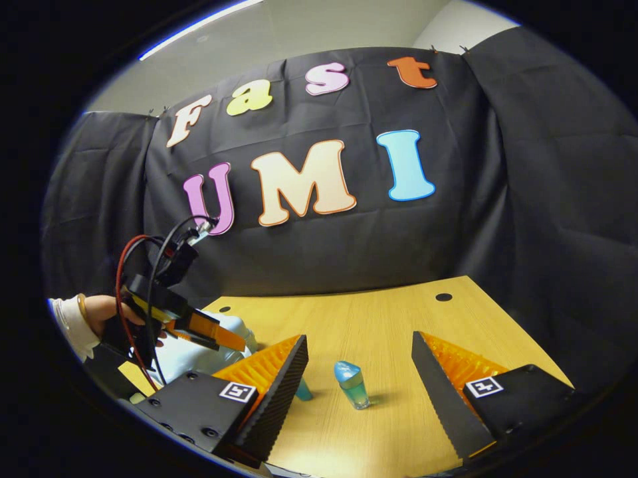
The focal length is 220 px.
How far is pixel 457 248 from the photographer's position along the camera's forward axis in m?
0.684

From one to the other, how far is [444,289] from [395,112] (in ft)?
2.579

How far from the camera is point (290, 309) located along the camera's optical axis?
756 mm

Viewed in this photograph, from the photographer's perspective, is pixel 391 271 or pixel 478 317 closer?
pixel 478 317

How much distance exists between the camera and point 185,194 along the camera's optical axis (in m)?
0.854

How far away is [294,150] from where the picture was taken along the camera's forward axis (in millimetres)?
753

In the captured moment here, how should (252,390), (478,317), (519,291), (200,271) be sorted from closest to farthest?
(252,390) → (478,317) → (519,291) → (200,271)

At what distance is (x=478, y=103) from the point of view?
1.767 feet

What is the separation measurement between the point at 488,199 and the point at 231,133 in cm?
111.5

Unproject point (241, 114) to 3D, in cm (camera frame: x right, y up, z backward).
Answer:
(-38.3, 63.1, -76.1)

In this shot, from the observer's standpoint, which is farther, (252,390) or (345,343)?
(345,343)

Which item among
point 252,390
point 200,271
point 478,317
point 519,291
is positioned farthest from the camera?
point 200,271

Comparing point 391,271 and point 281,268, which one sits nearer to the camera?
point 391,271

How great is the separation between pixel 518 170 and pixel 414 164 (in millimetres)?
448

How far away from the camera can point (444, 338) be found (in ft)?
1.275

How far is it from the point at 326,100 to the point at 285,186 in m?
0.451

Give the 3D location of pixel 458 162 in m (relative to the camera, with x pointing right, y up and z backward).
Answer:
(0.499, 0.336, -0.619)

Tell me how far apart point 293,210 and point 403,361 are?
2.129ft

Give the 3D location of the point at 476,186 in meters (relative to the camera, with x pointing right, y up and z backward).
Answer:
(0.583, 0.241, -0.625)

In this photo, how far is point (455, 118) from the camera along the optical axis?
592 mm

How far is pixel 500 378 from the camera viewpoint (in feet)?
0.155

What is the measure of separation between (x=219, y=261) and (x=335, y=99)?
0.931m

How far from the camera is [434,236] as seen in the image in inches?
26.89
